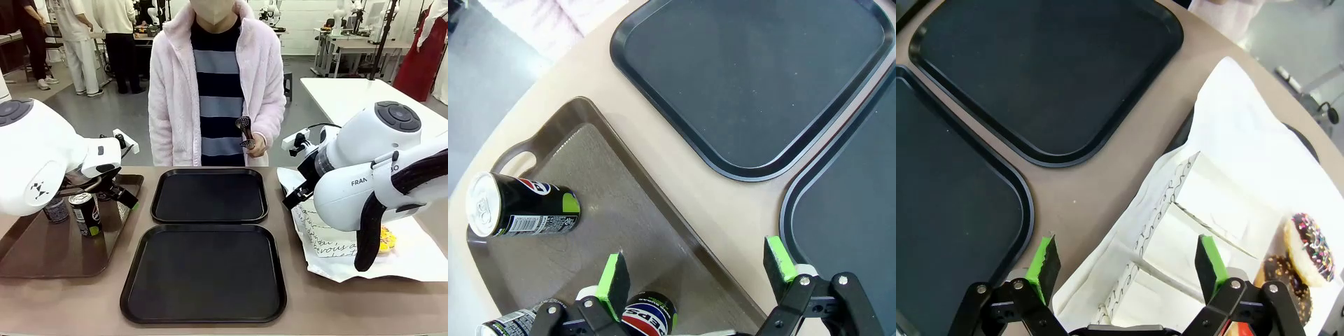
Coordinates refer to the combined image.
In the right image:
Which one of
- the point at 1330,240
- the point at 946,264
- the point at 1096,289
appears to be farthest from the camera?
the point at 1330,240

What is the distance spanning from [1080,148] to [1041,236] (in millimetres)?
97

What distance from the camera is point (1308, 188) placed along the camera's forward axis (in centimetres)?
25.8

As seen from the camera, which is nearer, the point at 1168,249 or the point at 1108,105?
the point at 1168,249

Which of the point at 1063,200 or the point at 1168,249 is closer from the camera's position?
the point at 1168,249

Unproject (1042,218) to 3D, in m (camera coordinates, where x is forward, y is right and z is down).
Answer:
(0.240, -0.077, 0.045)

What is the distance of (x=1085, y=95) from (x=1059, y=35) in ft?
0.313

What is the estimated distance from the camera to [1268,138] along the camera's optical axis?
0.254 meters

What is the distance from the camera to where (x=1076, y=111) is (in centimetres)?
26.3

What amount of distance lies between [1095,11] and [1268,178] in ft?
0.991

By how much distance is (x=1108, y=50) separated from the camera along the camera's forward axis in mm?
282

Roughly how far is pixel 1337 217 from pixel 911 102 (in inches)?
23.18

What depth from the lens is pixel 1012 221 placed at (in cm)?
23.4

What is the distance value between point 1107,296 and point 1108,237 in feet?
0.161

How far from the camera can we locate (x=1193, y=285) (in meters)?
0.194

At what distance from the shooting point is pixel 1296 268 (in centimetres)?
21.0

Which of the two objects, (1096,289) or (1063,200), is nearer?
(1096,289)

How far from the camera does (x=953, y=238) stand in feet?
0.724

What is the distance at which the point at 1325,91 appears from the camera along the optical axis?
116.6 centimetres

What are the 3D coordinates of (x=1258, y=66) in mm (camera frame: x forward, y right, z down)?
(313, 203, -158)

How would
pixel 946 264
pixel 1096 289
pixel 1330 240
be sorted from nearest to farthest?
pixel 1096 289, pixel 946 264, pixel 1330 240

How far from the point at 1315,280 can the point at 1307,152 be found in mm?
159

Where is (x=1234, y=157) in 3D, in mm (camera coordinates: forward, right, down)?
(247, 119, -17)
